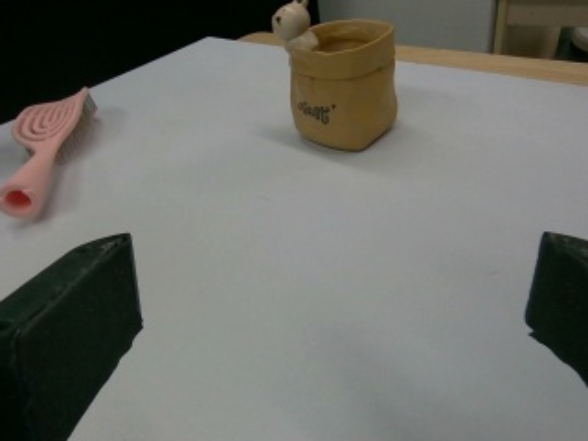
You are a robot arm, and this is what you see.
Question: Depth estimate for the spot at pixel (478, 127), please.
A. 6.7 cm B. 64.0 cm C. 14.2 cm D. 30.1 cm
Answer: D. 30.1 cm

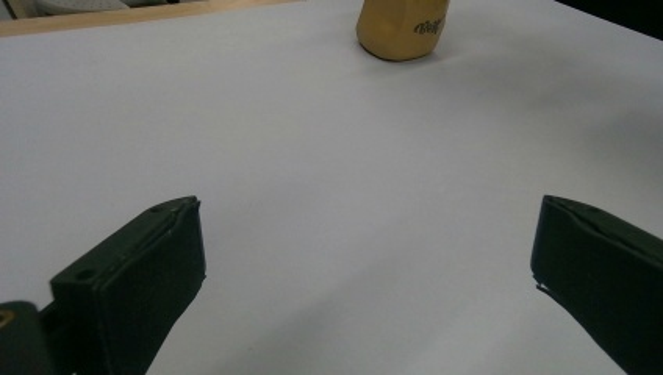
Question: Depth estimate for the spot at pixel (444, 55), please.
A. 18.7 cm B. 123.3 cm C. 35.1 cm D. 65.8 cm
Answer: C. 35.1 cm

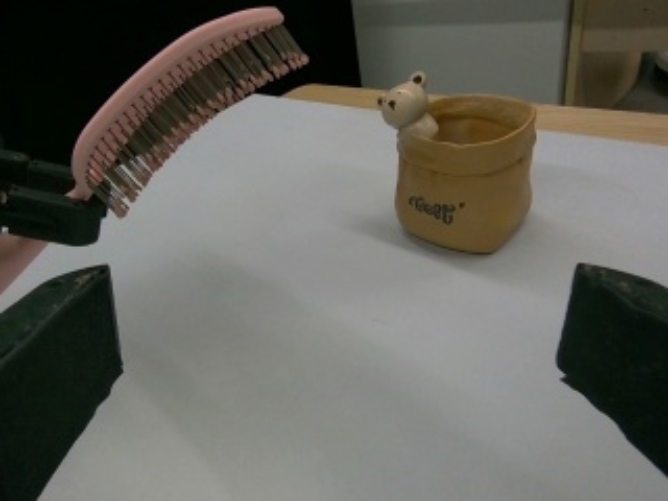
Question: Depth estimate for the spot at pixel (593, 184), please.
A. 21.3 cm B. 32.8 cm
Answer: B. 32.8 cm

